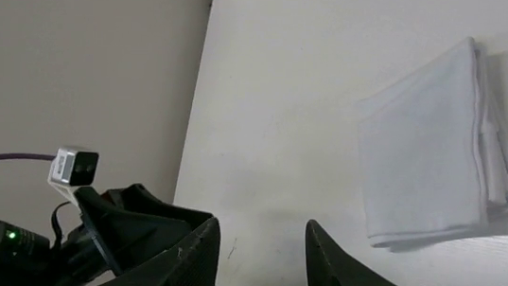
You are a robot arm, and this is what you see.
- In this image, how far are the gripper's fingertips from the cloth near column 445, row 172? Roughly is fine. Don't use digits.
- Twenty-nine centimetres
